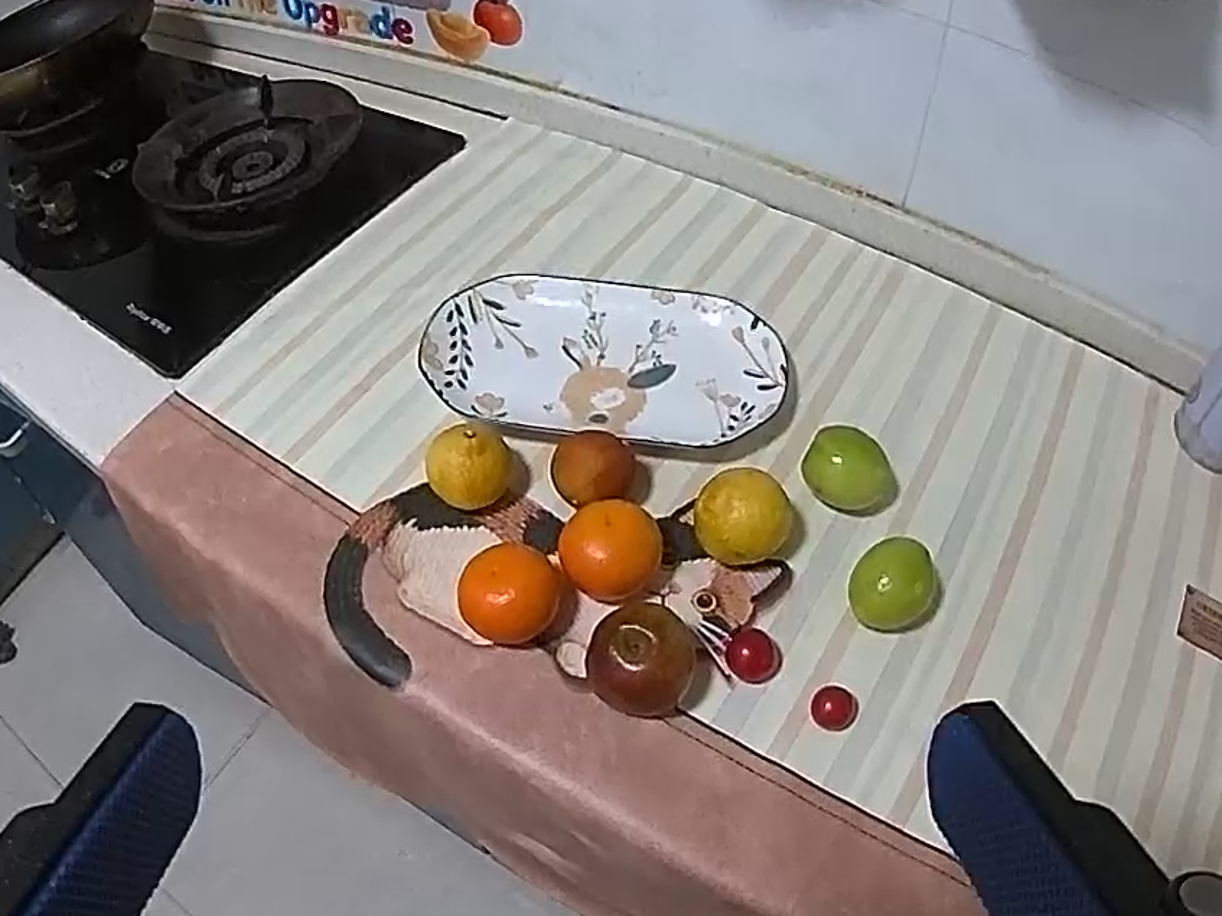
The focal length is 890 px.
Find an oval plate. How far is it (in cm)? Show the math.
Pixel: (606, 361)
Edge pixels: (417, 342), (792, 382)
Apparent size = √((792 - 417)² + (382 - 342)²) = 377 px
Physical size ≈ 28.7 cm
Depth = focal length × physical size / apparent size = 890 × 28.7 / 377 = 67.8 cm
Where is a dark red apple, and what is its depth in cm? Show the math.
Pixel: (642, 657)
Edge pixels: (616, 709), (665, 608)
Apparent size = √((665 - 616)² + (709 - 608)²) = 112 px
Physical size ≈ 6.5 cm
Depth = focal length × physical size / apparent size = 890 × 6.5 / 112 = 51.7 cm
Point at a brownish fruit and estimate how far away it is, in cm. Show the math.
Pixel: (592, 466)
Edge pixels: (552, 477), (638, 458)
Apparent size = √((638 - 552)² + (477 - 458)²) = 88 px
Physical size ≈ 5.8 cm
Depth = focal length × physical size / apparent size = 890 × 5.8 / 88 = 58.7 cm
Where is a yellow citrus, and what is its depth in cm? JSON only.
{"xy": [469, 466], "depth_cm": 57.8}
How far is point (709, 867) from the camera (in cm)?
45.8
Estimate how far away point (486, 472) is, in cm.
58.2
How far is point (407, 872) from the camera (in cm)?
116.6
